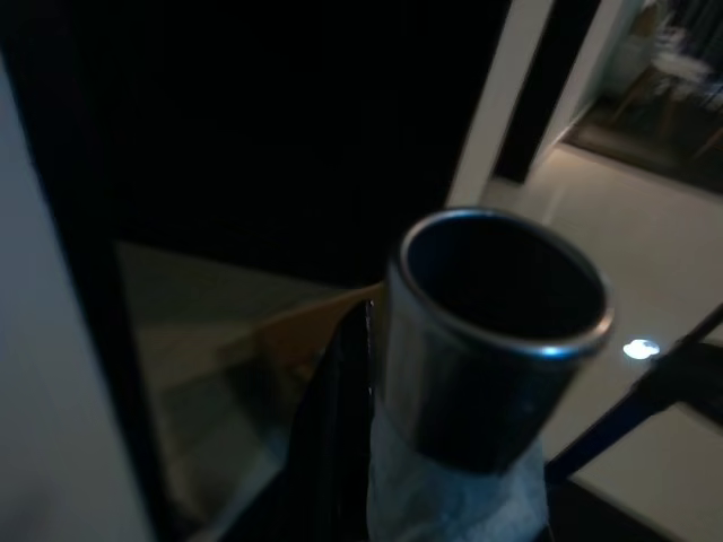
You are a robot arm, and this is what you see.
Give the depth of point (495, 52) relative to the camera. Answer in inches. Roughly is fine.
32 in.
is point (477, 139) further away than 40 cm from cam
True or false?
True.
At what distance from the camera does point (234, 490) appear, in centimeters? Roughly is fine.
76 cm.
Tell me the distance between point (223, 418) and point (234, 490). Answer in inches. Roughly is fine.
5 in.
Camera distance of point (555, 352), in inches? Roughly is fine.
3 in.
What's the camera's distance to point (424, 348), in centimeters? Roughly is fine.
9 cm.
